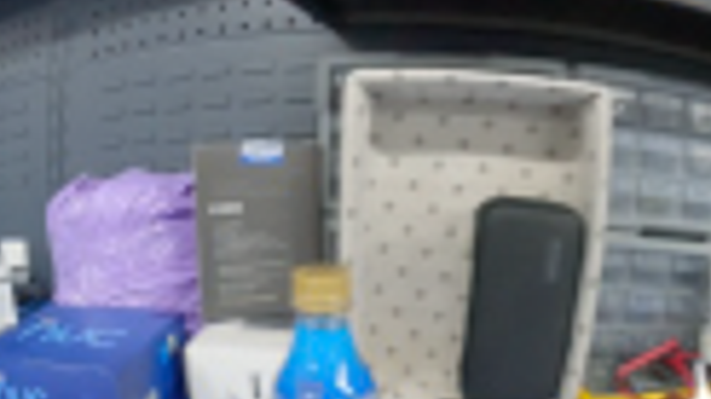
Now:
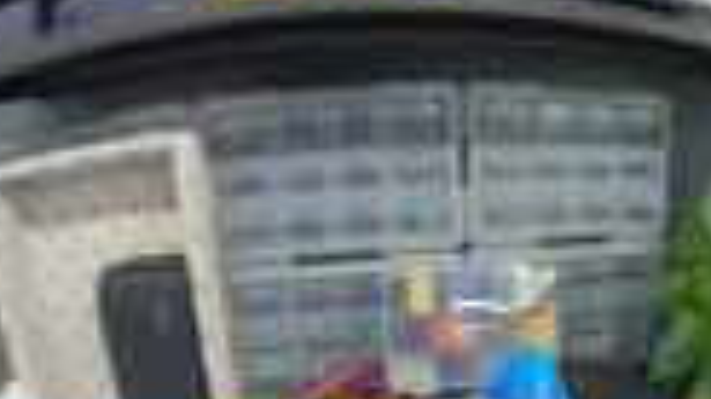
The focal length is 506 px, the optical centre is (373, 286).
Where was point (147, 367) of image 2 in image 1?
[514, 308]
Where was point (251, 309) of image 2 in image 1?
hidden
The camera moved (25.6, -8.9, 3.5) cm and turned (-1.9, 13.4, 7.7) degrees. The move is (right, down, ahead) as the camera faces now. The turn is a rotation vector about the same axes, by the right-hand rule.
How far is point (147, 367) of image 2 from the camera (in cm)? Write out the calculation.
Match in image 1: (514, 308)
Lens distortion: too large to triangulate
Depth ≈ 47.8 cm
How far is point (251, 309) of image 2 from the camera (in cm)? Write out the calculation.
Match in image 1: hidden, so can't triangulate
Depth ≈ 56.6 cm
